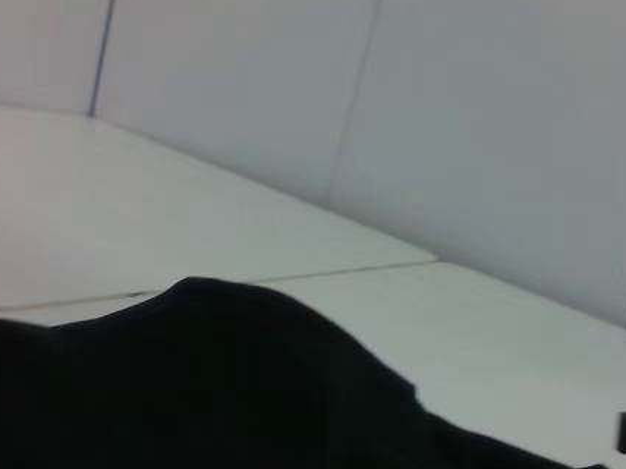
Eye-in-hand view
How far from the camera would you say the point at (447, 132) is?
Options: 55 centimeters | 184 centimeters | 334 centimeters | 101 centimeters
101 centimeters
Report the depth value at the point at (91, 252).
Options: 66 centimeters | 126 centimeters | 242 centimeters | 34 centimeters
66 centimeters
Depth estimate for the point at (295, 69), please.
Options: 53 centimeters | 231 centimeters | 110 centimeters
110 centimeters
